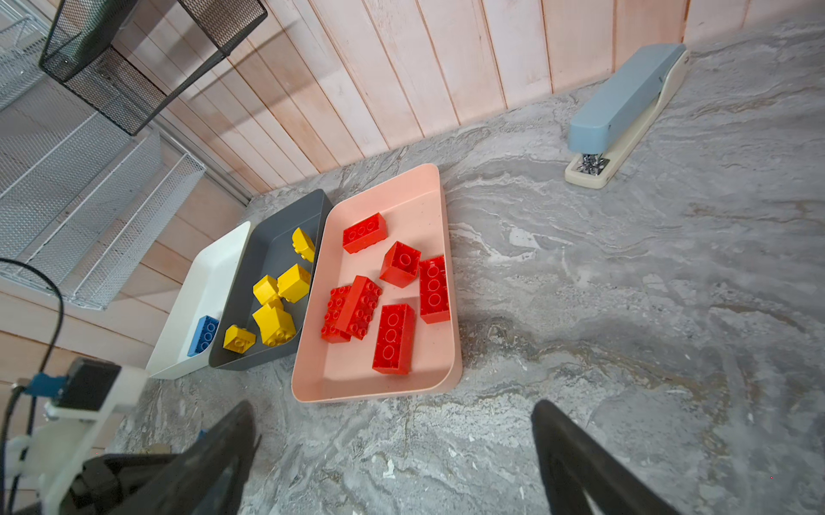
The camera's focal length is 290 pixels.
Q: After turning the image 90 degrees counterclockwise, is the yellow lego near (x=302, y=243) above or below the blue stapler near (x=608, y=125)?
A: Below.
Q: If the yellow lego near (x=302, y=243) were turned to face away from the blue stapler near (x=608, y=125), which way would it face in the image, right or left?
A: Left.
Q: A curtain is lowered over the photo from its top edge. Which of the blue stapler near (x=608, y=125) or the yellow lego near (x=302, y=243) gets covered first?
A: The blue stapler.
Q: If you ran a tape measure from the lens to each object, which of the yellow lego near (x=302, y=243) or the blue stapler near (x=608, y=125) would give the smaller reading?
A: The blue stapler.
